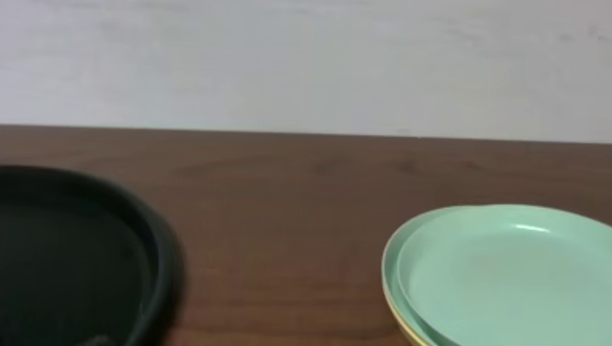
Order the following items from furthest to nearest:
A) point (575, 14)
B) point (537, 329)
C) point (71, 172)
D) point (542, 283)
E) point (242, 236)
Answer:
point (575, 14)
point (71, 172)
point (242, 236)
point (542, 283)
point (537, 329)

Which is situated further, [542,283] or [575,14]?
[575,14]

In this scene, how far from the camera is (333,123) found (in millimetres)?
612

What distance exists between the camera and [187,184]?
515 mm

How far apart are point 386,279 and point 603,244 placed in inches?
7.42

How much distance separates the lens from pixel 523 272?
37.5 cm

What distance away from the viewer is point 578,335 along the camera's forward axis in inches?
12.54

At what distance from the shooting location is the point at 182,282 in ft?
1.258

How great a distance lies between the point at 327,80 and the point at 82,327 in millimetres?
362

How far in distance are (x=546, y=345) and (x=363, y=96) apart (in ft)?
1.176

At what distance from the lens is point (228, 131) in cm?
62.5

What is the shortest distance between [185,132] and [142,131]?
50 millimetres

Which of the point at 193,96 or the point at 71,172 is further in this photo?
the point at 193,96

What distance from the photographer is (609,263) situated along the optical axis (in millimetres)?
369

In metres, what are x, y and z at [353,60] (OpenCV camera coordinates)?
(0.055, -0.126, 0.576)

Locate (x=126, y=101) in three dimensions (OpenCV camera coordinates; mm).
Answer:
(-200, -80, 606)

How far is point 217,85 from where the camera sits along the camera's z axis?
23.39 inches

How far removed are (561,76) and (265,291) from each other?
0.436 metres

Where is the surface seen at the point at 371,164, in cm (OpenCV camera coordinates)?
(7.3, -0.9, 55.8)

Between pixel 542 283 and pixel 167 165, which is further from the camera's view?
pixel 167 165

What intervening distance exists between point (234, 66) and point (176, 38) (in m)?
0.066

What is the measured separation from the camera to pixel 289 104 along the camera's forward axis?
1.978 feet

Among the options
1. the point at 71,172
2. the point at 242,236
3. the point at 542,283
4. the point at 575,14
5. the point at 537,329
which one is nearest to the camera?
the point at 537,329
